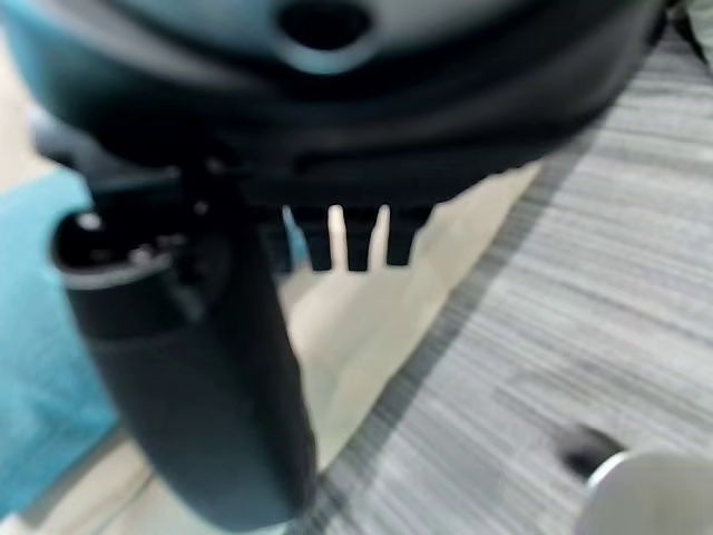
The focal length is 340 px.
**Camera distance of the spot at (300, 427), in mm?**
It's about 97 millimetres away.

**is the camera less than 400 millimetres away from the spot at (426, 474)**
Nope

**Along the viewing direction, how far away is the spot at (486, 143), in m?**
About 0.06 metres from the camera.

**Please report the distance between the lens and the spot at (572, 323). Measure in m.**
Close to 0.57 metres.

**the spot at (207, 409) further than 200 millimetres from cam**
Nope

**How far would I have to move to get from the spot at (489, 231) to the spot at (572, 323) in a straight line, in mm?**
Somewhere around 207 millimetres.

